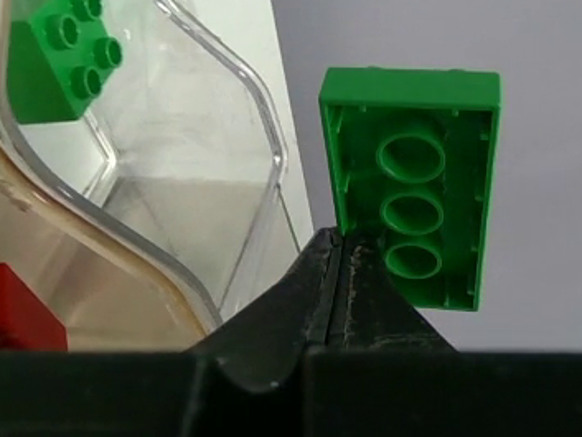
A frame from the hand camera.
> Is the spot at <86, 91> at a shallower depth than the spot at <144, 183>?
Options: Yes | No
Yes
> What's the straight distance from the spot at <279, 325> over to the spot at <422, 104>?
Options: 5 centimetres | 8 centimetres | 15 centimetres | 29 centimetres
5 centimetres
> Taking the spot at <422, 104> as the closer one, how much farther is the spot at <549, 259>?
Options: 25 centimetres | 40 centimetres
40 centimetres
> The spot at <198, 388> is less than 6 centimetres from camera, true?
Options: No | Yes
Yes
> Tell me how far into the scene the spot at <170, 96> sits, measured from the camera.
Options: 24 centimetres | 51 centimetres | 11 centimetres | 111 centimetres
24 centimetres
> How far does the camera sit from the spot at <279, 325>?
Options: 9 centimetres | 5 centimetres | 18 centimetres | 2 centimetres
9 centimetres
